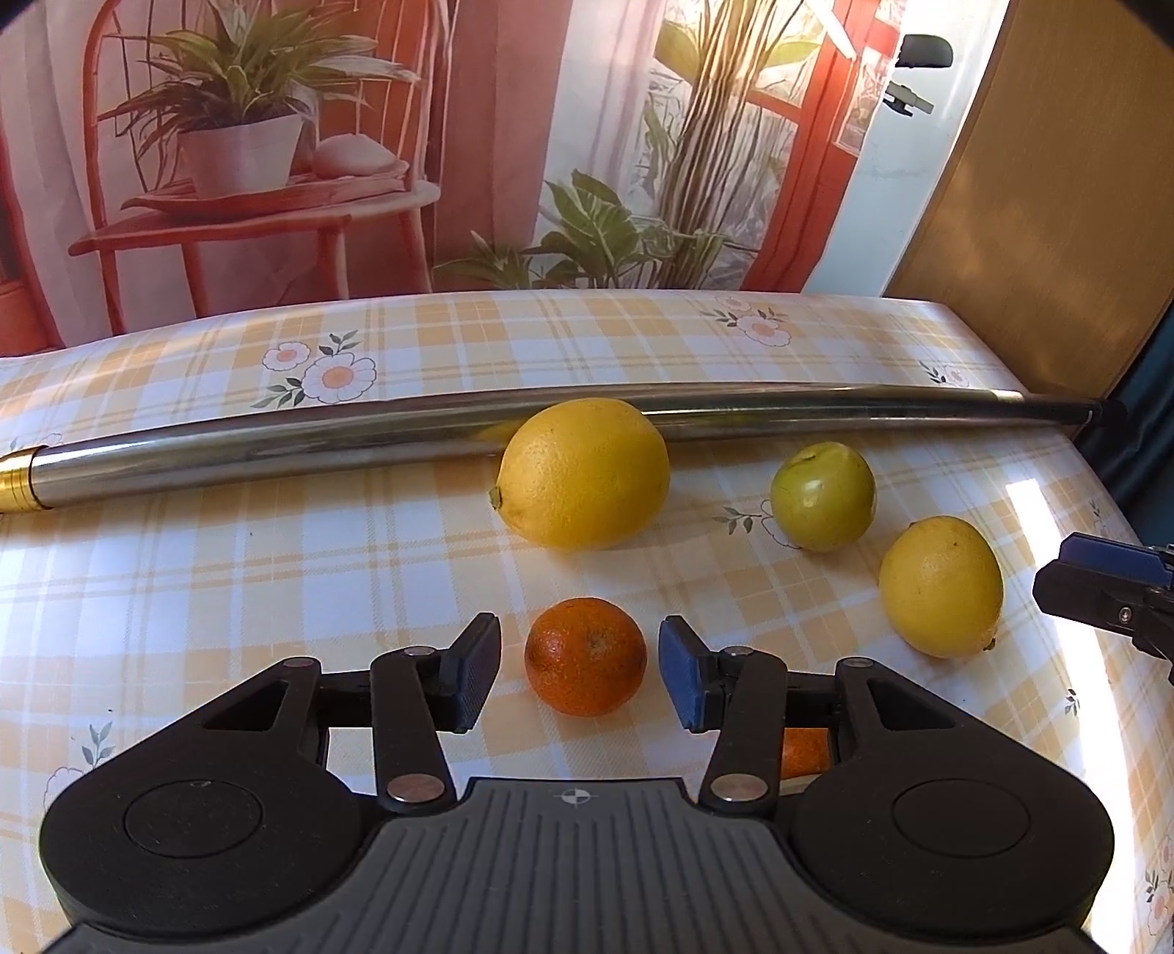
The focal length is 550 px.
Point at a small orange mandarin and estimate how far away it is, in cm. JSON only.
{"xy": [586, 667], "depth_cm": 15.3}
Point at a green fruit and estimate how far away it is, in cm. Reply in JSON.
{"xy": [822, 495], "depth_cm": 20.6}
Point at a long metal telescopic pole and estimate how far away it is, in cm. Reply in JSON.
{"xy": [411, 440], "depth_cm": 20.9}
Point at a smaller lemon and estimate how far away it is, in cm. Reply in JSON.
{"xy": [941, 586], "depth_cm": 17.5}
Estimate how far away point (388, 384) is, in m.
0.255
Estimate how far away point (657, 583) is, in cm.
20.9
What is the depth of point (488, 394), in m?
0.218
